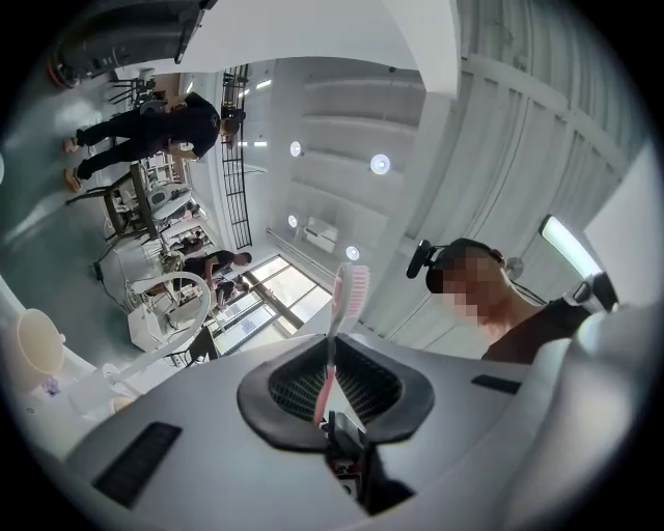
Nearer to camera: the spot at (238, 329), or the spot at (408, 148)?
The spot at (408, 148).

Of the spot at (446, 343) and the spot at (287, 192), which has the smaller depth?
The spot at (446, 343).

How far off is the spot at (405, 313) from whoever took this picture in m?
Approximately 2.09 m.

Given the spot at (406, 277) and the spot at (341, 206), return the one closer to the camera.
The spot at (406, 277).

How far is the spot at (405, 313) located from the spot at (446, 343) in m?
Approximately 0.82 m.

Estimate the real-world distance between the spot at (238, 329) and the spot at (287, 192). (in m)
Approximately 5.84 m.

